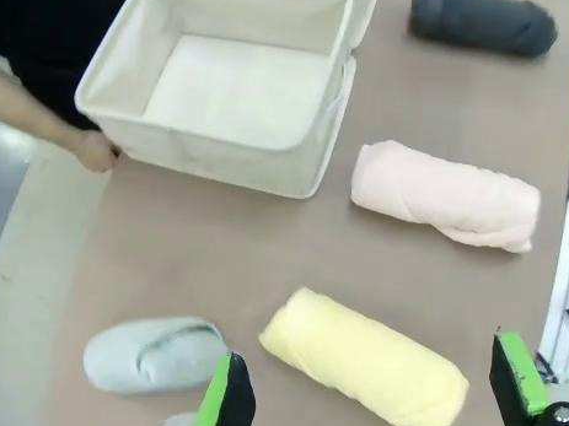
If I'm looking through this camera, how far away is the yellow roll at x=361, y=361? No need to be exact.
42 cm
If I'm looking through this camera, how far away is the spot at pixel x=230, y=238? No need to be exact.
54 cm
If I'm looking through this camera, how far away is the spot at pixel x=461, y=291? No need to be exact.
49 cm
